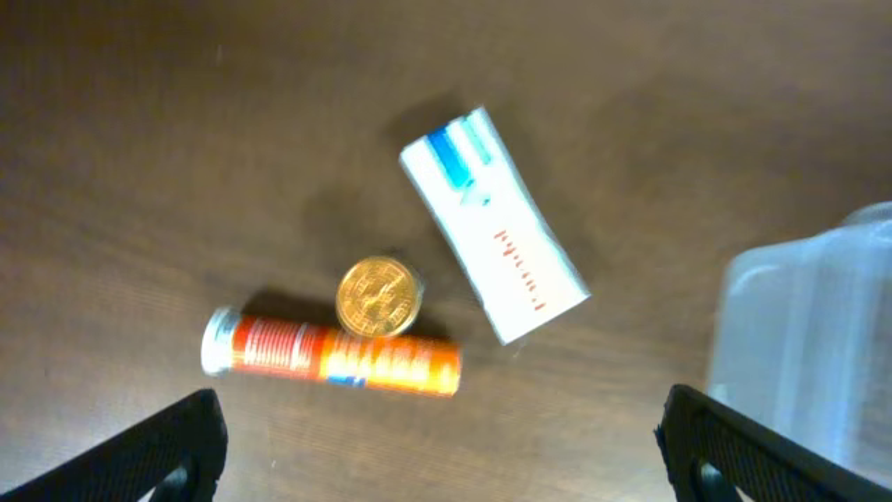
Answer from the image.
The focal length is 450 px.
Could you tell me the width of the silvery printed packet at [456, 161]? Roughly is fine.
It measures about 2 inches.
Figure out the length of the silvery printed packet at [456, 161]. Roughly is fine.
About 5 inches, I think.
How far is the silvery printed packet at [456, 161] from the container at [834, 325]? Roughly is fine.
~7 inches
